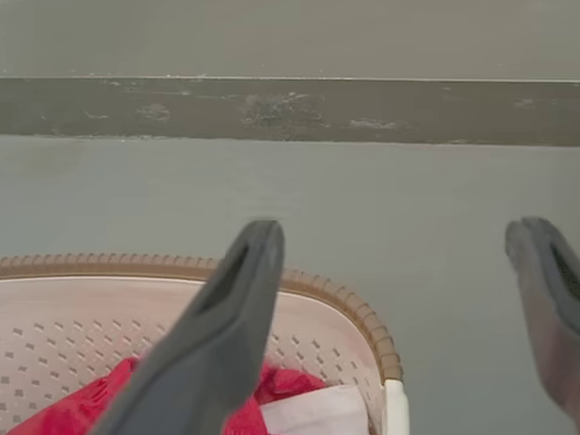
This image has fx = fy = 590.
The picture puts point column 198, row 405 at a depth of 7.8 centimetres.
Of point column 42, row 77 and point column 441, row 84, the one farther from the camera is point column 42, row 77.
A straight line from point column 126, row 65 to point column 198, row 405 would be 57.1 centimetres long.
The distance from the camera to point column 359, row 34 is 56.9 centimetres.
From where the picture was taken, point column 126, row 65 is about 60.1 centimetres away.
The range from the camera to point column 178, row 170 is 59.3 centimetres.
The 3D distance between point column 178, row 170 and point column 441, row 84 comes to 26.9 centimetres.
